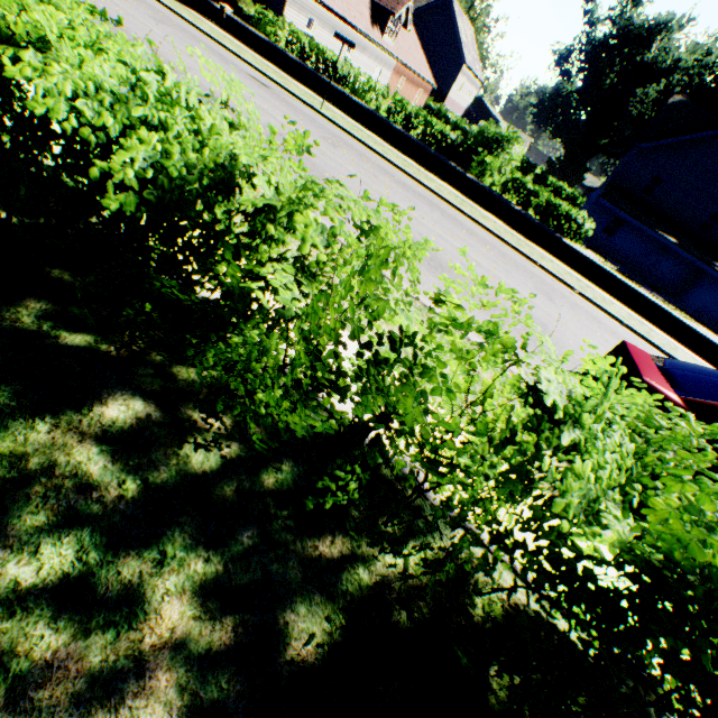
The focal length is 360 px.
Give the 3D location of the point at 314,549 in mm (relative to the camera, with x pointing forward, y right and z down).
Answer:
(2373, -293, 1257)

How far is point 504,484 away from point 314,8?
98.4 feet

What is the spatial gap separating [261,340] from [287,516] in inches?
48.7

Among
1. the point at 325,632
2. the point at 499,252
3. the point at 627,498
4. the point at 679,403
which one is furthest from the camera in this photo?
the point at 499,252

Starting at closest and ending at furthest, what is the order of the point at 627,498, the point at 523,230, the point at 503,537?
the point at 627,498, the point at 503,537, the point at 523,230

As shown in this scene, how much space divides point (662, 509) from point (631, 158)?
36700 mm

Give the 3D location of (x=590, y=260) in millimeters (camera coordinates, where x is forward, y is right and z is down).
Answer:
(14688, 9478, -4016)

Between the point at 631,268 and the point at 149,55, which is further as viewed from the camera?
the point at 631,268

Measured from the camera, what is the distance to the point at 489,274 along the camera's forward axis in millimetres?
9016

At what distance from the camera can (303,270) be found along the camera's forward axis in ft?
8.41

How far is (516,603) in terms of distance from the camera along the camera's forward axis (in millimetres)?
2676

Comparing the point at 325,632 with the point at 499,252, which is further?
the point at 499,252

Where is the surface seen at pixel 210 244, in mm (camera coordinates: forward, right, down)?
(2109, -873, -676)

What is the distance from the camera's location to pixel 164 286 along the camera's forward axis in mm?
2266

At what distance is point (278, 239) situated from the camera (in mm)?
2336

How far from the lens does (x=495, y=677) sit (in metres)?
2.32

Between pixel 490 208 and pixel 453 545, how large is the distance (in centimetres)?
1673

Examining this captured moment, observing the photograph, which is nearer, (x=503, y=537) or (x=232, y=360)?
(x=503, y=537)

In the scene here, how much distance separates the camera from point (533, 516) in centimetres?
136

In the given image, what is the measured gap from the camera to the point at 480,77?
49.1 m

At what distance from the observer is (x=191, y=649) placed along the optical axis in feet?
5.80

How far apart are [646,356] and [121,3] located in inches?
710

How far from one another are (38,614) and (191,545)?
66cm
